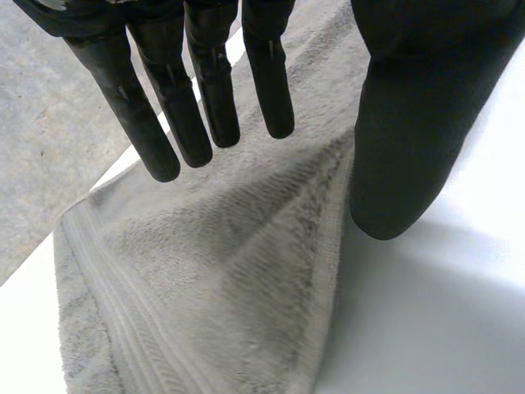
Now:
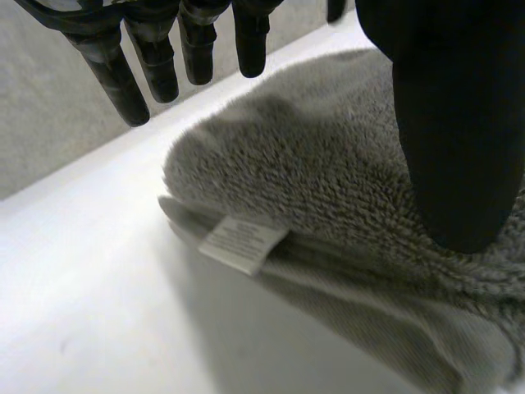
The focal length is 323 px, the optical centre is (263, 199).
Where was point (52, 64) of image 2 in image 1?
out of view
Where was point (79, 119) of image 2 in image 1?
[4, 118]
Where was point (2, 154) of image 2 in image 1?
out of view
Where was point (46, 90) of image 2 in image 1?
out of view
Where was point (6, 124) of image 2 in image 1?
out of view
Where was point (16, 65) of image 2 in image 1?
out of view
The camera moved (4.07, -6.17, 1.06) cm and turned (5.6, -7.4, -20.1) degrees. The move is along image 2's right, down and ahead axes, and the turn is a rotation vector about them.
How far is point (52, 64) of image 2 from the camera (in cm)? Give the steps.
Match in image 1: out of view, so can't triangulate
Depth by eye ≈ 55.0 cm
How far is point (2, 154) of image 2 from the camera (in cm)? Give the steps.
Match in image 1: out of view, so can't triangulate
Depth by eye ≈ 55.3 cm
